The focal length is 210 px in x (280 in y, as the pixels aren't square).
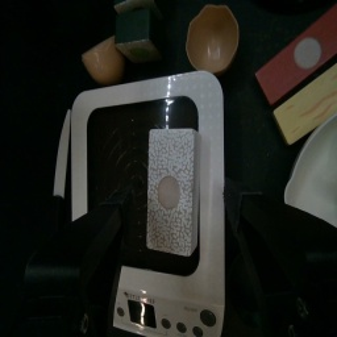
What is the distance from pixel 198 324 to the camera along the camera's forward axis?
0.17 m

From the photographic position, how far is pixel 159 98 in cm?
18.3

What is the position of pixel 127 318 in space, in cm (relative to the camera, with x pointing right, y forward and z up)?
(-4.1, 19.7, -10.8)

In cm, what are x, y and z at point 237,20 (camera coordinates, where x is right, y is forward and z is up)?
(6.4, 19.2, 10.3)

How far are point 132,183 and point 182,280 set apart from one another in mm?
78

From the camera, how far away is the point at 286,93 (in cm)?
17.1

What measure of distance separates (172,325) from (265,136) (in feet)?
0.49

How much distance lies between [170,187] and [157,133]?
0.03 metres

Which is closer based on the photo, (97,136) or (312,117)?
(312,117)

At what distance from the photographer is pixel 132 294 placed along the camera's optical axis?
194mm

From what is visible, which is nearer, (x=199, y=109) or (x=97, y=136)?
(x=199, y=109)

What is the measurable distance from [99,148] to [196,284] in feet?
0.44

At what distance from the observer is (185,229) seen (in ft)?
0.51

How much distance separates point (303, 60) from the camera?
16.6 centimetres

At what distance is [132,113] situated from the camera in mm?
195

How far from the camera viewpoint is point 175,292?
0.588 ft

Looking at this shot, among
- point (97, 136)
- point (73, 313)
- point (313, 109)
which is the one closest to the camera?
point (73, 313)

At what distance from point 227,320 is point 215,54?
0.610 feet

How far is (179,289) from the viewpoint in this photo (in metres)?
0.18

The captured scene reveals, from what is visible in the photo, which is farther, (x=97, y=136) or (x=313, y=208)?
(x=97, y=136)

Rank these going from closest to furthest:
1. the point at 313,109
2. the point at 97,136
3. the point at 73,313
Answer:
the point at 73,313, the point at 313,109, the point at 97,136

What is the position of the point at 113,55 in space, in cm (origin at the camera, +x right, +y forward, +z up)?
(-5.5, 20.3, 8.2)

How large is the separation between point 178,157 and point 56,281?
10.3 cm
